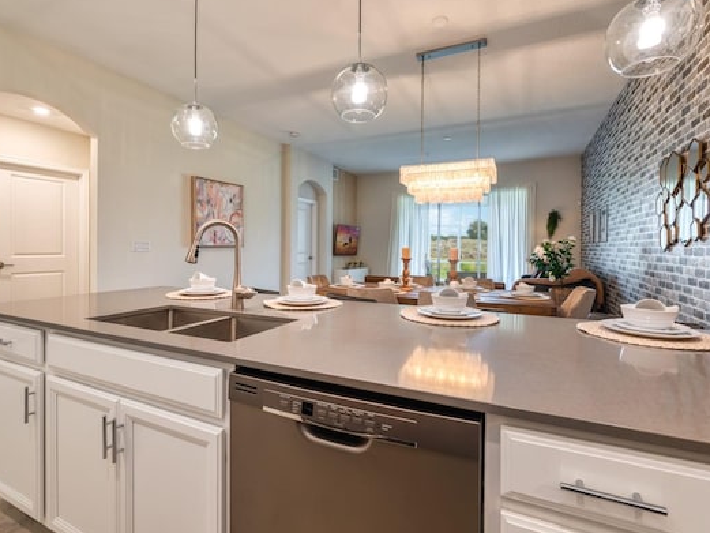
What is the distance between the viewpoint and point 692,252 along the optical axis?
2454 mm

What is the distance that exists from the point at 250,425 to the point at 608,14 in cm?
345

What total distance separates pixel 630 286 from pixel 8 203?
251 inches

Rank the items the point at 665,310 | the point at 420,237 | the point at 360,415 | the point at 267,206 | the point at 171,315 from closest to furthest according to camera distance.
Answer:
the point at 360,415 → the point at 665,310 → the point at 171,315 → the point at 267,206 → the point at 420,237

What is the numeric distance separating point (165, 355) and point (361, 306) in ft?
3.11

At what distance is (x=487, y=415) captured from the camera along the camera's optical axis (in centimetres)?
76

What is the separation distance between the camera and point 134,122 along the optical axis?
3633 mm

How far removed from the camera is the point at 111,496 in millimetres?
1189

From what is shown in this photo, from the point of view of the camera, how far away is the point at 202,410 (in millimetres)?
1028

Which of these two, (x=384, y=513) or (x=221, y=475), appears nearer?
(x=384, y=513)

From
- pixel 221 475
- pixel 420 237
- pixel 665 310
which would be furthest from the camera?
pixel 420 237

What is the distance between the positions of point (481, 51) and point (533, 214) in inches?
184

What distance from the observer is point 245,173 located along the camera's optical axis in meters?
5.18

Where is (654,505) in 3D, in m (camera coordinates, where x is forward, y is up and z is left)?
(0.65, -0.38, -0.47)

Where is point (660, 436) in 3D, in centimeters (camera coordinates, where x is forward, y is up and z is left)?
(62, -26, -46)

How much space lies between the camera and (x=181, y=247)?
13.9ft

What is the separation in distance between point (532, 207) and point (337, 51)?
5.32 metres

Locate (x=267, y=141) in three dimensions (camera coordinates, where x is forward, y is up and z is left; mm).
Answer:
(5605, 1861, 1303)

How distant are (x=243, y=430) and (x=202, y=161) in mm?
4116

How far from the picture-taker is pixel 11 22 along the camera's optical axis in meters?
2.67

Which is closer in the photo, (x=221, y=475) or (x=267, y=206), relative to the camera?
(x=221, y=475)

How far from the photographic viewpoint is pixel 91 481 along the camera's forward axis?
123 cm

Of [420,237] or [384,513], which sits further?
[420,237]
